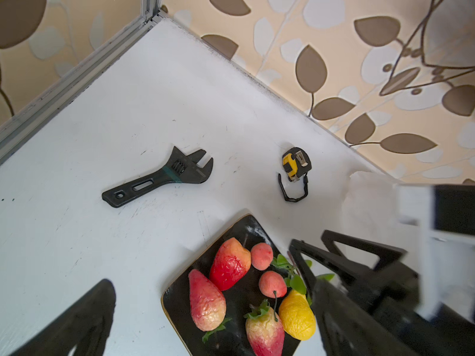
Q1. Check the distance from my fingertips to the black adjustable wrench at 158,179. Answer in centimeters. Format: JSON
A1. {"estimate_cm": 27.1}

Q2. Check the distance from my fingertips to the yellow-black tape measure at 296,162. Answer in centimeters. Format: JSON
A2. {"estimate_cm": 40.4}

